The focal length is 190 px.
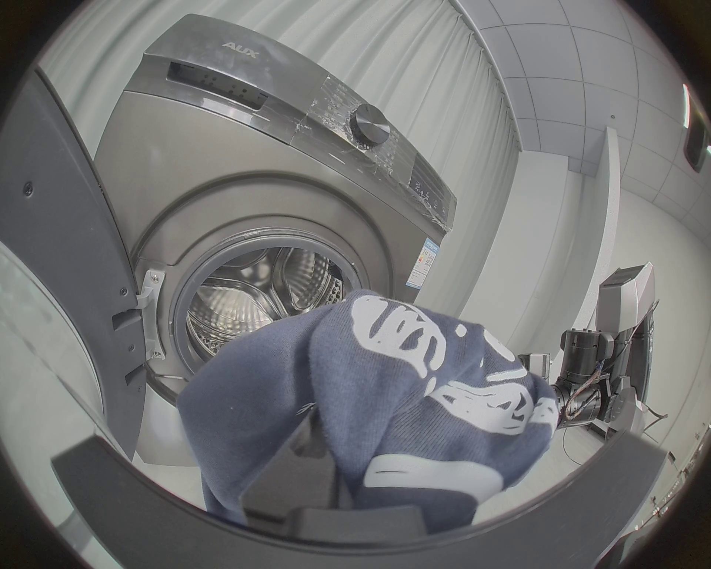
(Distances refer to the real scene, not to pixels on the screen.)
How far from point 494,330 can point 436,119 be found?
2260mm

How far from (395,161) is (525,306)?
2.504m

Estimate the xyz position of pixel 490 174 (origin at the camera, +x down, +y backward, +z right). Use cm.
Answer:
(-108.9, -150.2, 134.5)

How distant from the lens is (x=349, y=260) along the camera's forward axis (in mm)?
305

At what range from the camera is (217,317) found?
475mm

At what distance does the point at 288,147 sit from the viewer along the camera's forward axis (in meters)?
0.184

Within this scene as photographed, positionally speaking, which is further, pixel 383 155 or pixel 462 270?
pixel 462 270

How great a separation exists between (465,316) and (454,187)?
1683mm

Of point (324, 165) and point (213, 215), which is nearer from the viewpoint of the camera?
point (213, 215)

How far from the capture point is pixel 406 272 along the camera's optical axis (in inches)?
15.30

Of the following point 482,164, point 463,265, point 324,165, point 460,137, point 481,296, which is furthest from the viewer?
point 481,296

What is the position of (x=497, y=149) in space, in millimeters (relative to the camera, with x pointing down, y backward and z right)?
(-1384, -1430, 1458)

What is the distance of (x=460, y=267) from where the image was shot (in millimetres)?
1769

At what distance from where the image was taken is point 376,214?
0.290m

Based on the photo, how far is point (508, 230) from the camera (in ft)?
6.562

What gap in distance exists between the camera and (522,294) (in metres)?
1.825

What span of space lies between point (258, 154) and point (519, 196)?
302.0 cm
